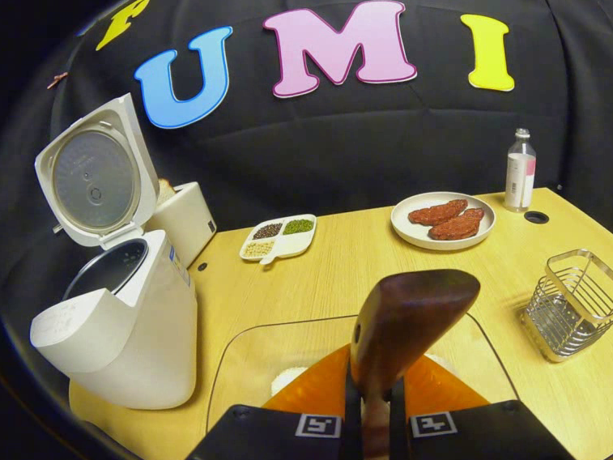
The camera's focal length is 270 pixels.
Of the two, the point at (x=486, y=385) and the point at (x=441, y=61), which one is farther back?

The point at (x=441, y=61), by depth.

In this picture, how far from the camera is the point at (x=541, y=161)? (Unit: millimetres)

The camera is 582 millimetres from the point at (x=541, y=161).

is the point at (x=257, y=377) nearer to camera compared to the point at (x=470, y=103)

yes

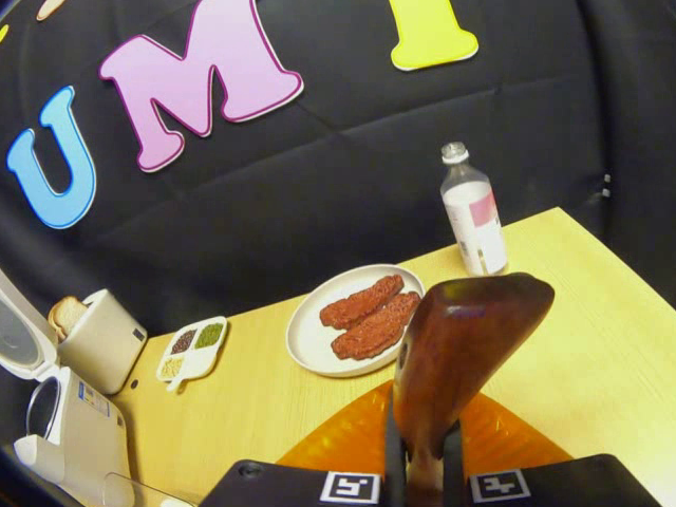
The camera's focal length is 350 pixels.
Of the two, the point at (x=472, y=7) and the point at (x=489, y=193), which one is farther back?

The point at (x=472, y=7), by depth.

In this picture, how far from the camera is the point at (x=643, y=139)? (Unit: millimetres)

The camera is 436 millimetres from the point at (x=643, y=139).

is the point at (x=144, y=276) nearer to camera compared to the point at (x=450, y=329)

no

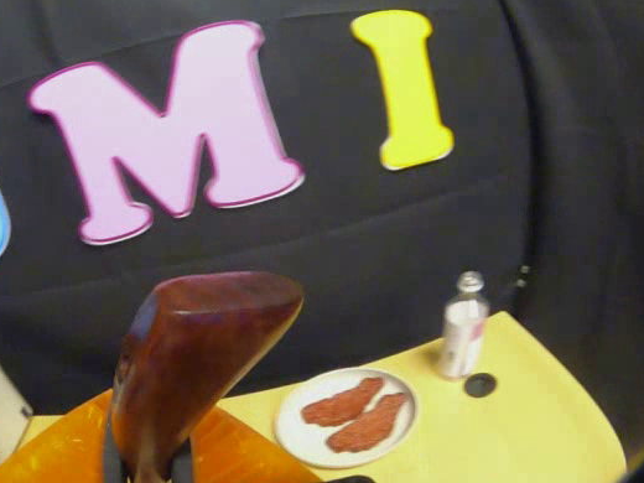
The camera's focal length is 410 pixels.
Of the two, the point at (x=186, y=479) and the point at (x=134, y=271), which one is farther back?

The point at (x=134, y=271), by depth.

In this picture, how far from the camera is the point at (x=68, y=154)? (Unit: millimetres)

The camera is 484 millimetres from the point at (x=68, y=154).

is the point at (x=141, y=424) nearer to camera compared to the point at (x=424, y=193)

yes

